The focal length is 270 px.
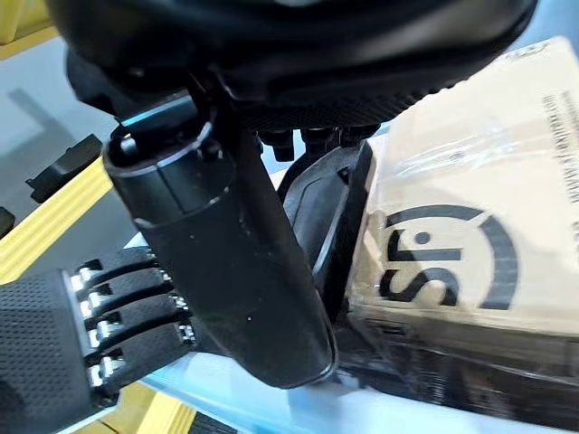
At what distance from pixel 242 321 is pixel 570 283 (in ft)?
0.450

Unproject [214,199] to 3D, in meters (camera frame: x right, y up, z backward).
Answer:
(-0.015, 0.005, -0.054)

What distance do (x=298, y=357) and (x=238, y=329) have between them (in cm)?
2.5

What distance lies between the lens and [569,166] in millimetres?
139

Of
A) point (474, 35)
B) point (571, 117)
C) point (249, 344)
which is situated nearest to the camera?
point (474, 35)

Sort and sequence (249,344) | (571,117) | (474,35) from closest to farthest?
(474,35)
(249,344)
(571,117)

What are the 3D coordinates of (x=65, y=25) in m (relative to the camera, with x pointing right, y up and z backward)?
(-0.037, 0.033, -0.043)

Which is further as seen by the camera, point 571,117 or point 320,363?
point 571,117

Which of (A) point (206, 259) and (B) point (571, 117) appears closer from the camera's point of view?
(A) point (206, 259)

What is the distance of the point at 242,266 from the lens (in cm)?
6.2

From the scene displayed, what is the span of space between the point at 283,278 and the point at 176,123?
42 millimetres

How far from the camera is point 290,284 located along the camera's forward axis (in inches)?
2.79

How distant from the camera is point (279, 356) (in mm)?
83

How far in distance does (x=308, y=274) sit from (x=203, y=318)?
3.2 centimetres

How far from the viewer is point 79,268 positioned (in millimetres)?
129

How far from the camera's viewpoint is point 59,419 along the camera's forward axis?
0.126 meters

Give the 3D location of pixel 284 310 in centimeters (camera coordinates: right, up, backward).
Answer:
(-0.1, -2.3, -7.3)

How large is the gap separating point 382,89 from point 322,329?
0.228 feet

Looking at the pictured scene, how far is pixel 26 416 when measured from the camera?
0.395 ft

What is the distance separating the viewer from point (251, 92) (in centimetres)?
5.3

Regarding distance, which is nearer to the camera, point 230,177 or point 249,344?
point 230,177

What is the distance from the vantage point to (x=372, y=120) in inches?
2.70
